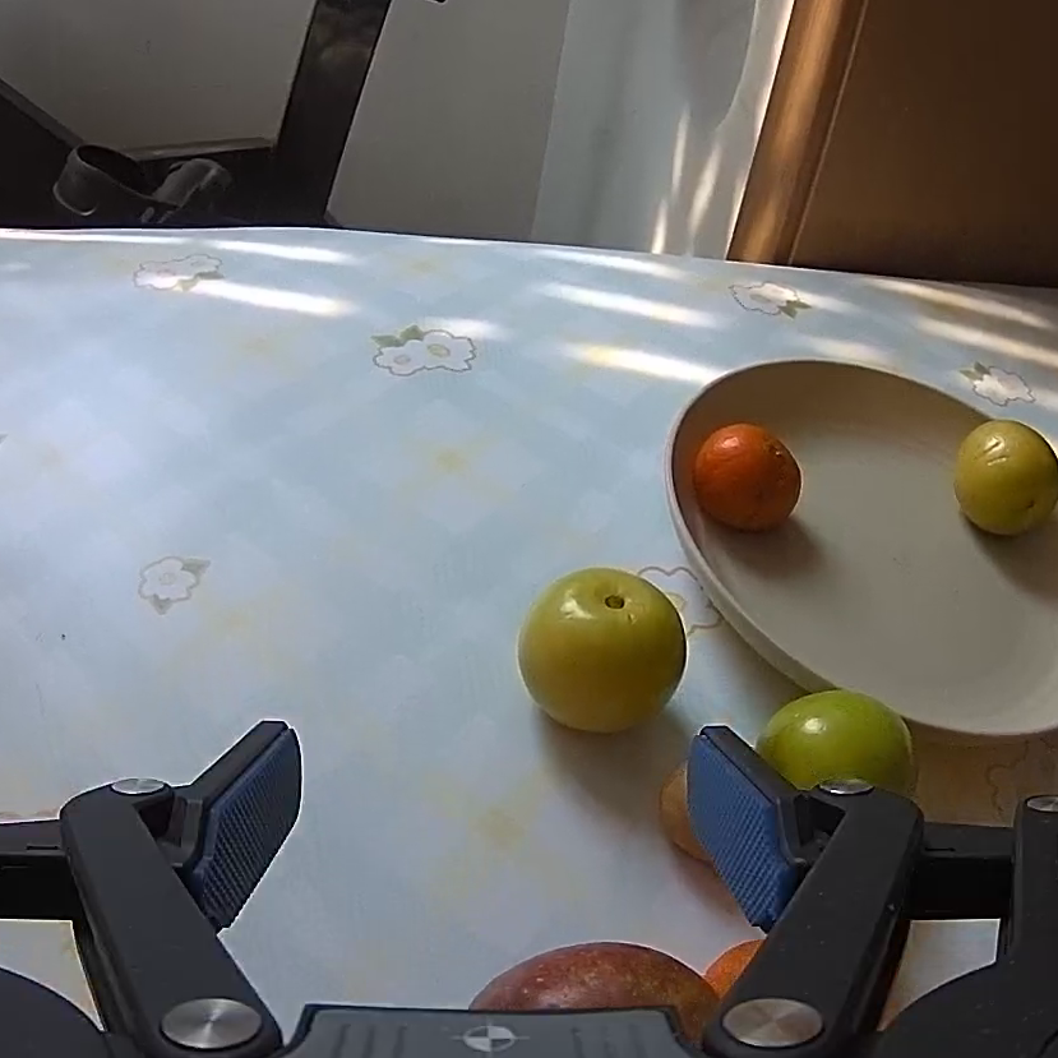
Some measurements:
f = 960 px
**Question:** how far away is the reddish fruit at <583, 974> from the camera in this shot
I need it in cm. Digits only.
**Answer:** 17.0

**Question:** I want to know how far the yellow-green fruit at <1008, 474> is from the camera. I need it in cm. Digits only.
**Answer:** 33.9

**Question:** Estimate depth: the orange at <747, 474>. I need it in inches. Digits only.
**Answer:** 12.9

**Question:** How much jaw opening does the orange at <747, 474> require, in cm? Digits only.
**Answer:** 4.0

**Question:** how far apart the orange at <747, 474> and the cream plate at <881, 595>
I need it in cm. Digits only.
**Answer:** 7.0

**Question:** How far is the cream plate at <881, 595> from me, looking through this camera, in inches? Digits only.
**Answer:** 13.0

